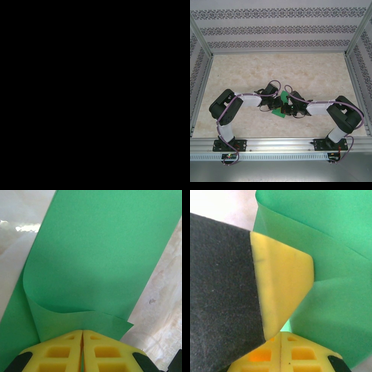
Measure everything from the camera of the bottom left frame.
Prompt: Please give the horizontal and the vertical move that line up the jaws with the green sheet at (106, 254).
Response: 13 mm to the right and 49 mm up in the gripper frame.

